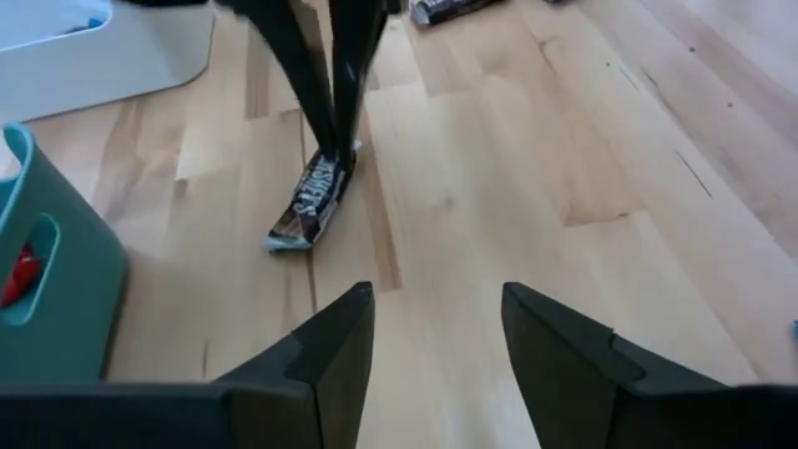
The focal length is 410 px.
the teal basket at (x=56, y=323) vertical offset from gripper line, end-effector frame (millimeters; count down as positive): +38
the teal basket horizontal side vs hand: left
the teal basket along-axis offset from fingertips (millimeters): 44
